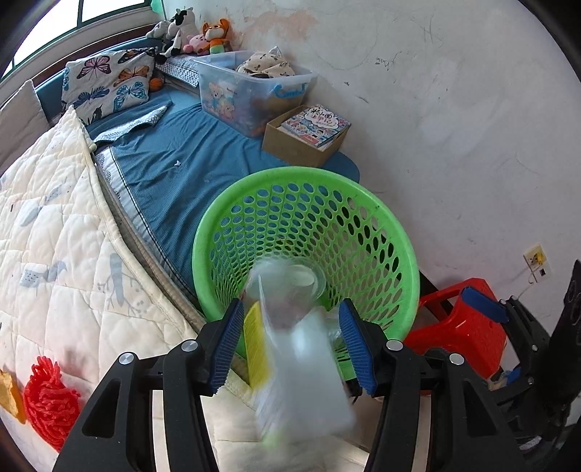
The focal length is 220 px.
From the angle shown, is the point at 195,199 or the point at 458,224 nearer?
the point at 195,199

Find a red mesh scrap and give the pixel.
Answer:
(48, 392)

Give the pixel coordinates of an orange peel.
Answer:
(9, 394)

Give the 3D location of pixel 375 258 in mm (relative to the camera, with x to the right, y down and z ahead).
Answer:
(133, 17, 329)

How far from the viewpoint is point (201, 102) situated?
773 millimetres

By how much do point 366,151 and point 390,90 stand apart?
270mm

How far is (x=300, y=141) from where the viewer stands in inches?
24.46

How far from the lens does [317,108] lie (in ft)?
2.463

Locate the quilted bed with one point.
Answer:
[47, 232]

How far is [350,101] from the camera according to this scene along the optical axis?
676 mm

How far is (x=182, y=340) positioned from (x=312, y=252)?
0.327 m

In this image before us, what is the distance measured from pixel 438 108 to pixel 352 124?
0.343 meters

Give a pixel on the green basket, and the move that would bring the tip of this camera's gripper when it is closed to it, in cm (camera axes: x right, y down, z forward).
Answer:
[395,232], offset (14.8, -5.5, 15.7)

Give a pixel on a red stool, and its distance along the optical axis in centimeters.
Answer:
(461, 326), 47.1 centimeters

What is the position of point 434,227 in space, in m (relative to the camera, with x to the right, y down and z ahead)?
(0.570, -0.078, 0.749)

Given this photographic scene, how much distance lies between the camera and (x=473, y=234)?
0.633 metres

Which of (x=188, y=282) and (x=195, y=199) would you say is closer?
(x=188, y=282)

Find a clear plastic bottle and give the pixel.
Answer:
(294, 348)

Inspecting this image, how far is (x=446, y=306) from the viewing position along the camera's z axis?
2.652ft

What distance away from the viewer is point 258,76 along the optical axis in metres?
0.588

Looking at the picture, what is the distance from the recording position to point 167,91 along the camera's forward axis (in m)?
0.868

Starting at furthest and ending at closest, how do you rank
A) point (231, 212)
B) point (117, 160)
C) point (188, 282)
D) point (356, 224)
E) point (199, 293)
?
point (117, 160)
point (188, 282)
point (356, 224)
point (231, 212)
point (199, 293)

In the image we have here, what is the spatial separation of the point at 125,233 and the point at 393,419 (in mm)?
230
